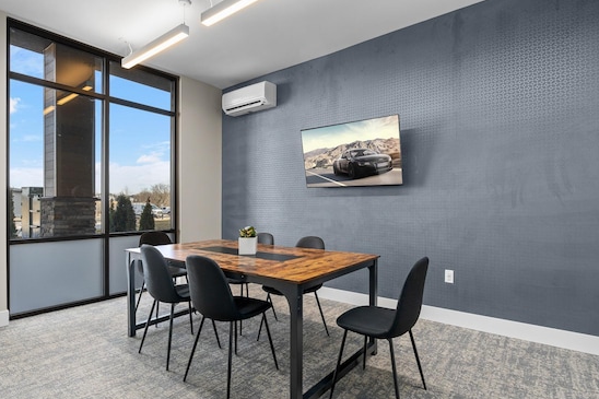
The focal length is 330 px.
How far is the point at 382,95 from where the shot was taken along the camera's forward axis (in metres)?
3.83

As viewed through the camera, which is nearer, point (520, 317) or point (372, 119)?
point (520, 317)

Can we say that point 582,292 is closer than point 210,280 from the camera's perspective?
No

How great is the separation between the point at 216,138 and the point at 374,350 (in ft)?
13.8

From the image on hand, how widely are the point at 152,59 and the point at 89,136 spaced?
1.28 meters

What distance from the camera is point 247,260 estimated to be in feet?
8.41

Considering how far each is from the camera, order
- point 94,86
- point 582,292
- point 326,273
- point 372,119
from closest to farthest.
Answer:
point 326,273
point 582,292
point 372,119
point 94,86

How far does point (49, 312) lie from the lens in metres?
3.88

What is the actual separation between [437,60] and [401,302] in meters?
2.73

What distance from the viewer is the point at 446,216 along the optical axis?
3329mm

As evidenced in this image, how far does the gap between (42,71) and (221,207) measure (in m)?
2.81

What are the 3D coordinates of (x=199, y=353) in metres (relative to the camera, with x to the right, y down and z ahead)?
(-0.80, 1.25, 2.73)

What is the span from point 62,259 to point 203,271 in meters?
2.92

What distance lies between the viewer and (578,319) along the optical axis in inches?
103

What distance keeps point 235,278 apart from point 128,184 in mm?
3174

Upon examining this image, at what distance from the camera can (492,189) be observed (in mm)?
3056

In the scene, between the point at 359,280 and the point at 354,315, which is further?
the point at 359,280

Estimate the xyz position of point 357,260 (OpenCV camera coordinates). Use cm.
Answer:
(44, 46, 247)

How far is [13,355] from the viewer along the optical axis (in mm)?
2779

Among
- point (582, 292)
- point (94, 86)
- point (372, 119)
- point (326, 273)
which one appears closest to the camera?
point (326, 273)

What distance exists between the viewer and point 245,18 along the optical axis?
3522 millimetres

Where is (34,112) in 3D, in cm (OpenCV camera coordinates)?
(-293, -96, 392)

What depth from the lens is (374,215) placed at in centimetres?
388
